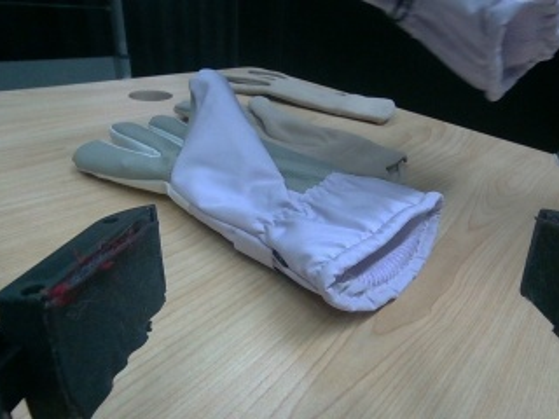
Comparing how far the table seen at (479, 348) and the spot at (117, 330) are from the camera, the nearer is the spot at (117, 330).
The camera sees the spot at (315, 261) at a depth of 16.2 cm.
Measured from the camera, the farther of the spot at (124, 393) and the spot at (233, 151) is the spot at (233, 151).
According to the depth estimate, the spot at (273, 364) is 15.3 cm from the camera.
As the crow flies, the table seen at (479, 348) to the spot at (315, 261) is 8.5 cm.
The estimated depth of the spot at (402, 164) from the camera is 32.6 cm.
